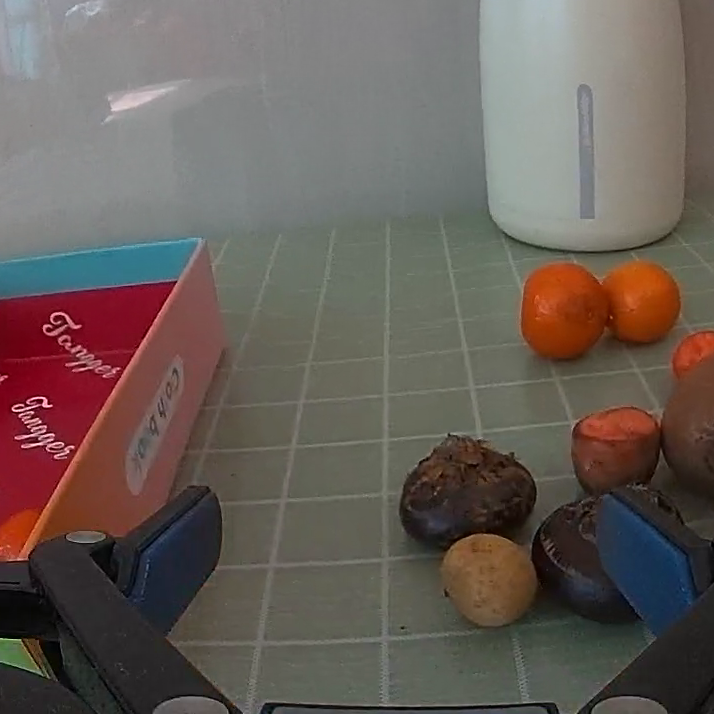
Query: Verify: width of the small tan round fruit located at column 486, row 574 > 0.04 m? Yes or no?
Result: No.
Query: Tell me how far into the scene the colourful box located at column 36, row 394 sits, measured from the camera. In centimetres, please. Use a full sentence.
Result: Along the camera's viewing axis, the colourful box located at column 36, row 394 is 33.6 cm out.
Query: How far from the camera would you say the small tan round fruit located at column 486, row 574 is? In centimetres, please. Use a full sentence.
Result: The small tan round fruit located at column 486, row 574 sits 19.1 cm from the camera.
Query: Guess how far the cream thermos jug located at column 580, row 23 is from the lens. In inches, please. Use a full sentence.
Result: The distance from the camera to the cream thermos jug located at column 580, row 23 is 15.0 in.
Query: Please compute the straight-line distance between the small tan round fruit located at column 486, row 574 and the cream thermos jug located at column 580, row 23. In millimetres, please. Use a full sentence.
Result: The straight-line distance between the small tan round fruit located at column 486, row 574 and the cream thermos jug located at column 580, row 23 is 307 mm.
